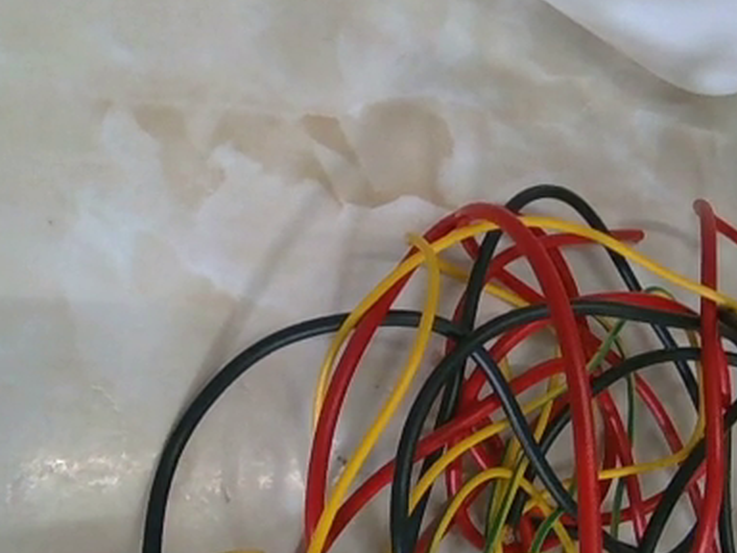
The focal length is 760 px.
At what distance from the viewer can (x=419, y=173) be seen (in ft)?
0.590

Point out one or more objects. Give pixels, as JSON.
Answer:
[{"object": "cables", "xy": [586, 408]}]

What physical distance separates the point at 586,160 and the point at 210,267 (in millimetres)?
114

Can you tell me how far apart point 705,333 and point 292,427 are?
0.087 m

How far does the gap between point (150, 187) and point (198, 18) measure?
0.039m

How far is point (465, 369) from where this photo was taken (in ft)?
0.525

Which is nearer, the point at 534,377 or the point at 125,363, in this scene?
the point at 125,363

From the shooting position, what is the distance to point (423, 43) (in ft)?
0.618

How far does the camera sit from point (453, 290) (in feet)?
0.572

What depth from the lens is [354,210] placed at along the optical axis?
6.64 inches

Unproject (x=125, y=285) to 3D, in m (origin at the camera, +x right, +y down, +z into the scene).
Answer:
(-0.045, 0.002, 0.140)

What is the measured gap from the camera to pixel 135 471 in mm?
134

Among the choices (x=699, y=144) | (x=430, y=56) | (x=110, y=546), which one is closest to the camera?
(x=110, y=546)

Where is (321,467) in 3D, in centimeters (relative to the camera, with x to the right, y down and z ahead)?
(-0.9, 3.7, 14.3)

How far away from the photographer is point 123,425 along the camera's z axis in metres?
0.135

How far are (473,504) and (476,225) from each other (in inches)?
2.40

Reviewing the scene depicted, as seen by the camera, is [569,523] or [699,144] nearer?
[569,523]

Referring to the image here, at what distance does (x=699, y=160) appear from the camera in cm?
23.6
